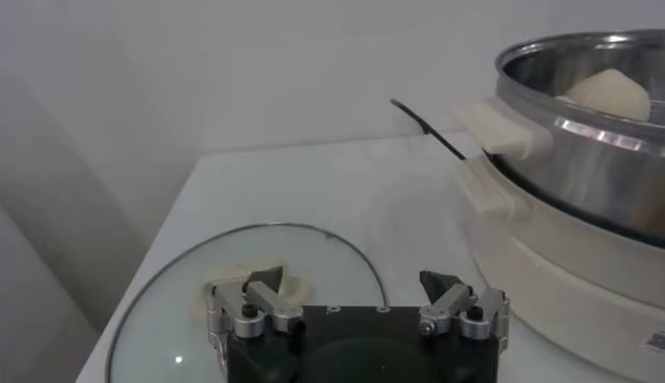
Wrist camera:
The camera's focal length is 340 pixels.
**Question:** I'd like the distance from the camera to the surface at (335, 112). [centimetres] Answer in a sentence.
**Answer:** The camera sees the surface at (335, 112) at a depth of 65.3 cm.

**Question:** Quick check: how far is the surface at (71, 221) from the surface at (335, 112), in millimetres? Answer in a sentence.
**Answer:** The real-world distance between the surface at (71, 221) and the surface at (335, 112) is approximately 614 mm.

